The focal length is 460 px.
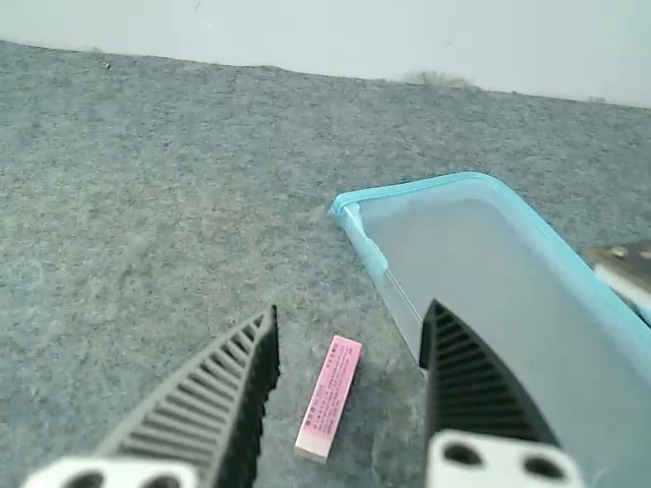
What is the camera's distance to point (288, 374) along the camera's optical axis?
0.747 feet

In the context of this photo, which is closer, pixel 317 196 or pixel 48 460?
pixel 48 460

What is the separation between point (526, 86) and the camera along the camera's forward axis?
404 millimetres

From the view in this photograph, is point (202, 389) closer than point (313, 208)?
Yes

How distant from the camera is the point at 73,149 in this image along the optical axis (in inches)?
12.78

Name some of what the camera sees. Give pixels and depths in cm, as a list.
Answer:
- pink eraser [329,397]: 20.7 cm

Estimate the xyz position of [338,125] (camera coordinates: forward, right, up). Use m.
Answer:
(0.342, 0.011, 0.091)

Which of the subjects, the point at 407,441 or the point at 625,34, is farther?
the point at 625,34

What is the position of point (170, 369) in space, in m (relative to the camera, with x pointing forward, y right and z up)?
(0.229, -0.076, -0.061)

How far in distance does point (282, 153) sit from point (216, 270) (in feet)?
0.35

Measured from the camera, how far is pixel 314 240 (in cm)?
27.8

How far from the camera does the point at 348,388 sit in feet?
0.69

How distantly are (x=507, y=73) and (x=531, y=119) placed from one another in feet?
0.23

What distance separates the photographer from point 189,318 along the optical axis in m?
0.24

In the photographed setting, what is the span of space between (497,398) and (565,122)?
332 millimetres

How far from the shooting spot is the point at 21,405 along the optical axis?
0.22 metres

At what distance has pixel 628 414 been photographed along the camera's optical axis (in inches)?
8.90

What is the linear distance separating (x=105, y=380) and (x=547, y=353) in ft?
0.74
